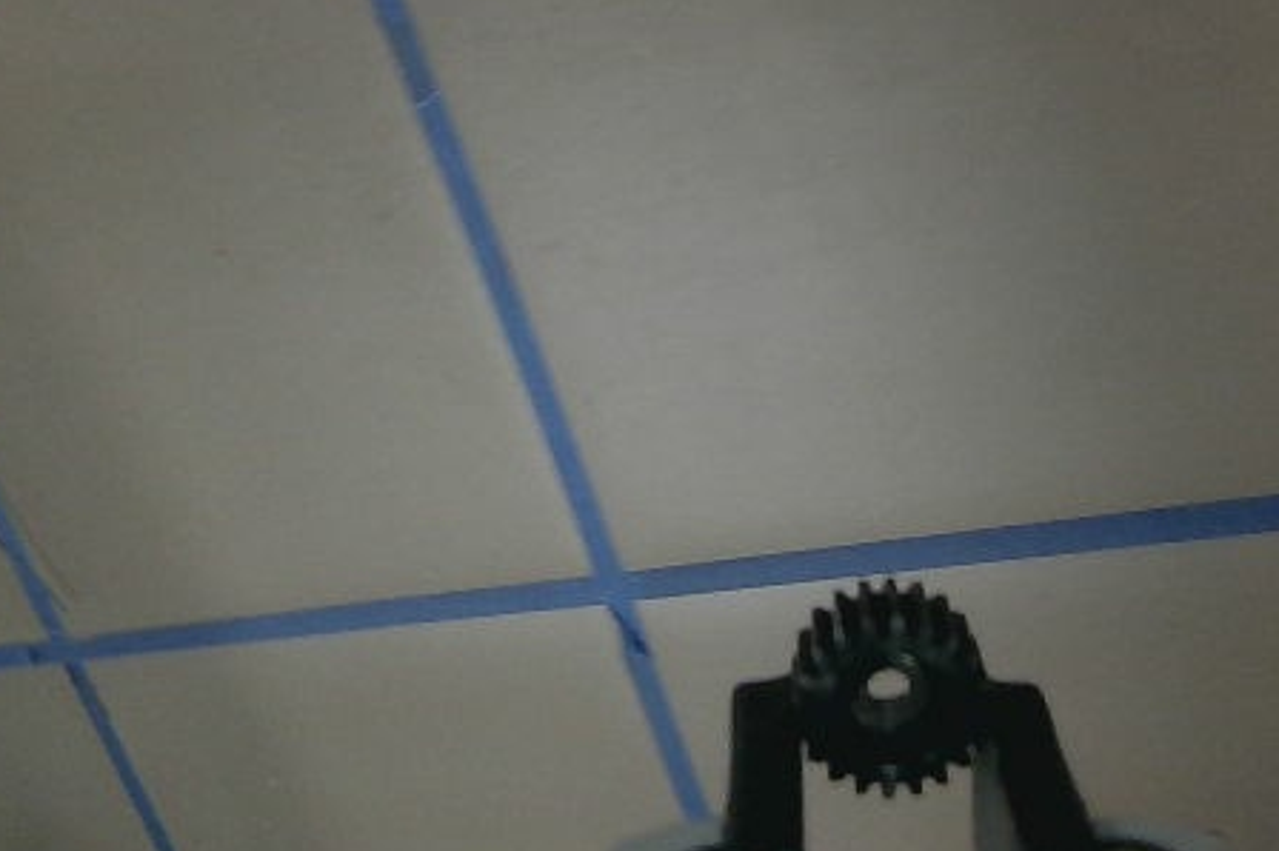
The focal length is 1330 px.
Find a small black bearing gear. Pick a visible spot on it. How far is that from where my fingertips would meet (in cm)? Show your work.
Where the fingertips would meet: pixel (885, 769), depth ≈ 16.0 cm
Small black bearing gear: pixel (886, 675), depth ≈ 15.4 cm
Ahead = object depth - fingertip depth = 15.4 - 16.0 = -0.6 cm
Right of the fingertips ≈ 0.0 cm
Down from the fingertips ≈ -1.3 cm
Straight-line distance = sqrt(ahead^2 + right^2 + down^2) = sqrt((-0.6)^2 + 0.0^2 + (-1.3)^2) = 1.4 cm
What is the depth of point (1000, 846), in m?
0.14
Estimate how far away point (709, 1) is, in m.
0.33
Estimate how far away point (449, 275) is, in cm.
38.5
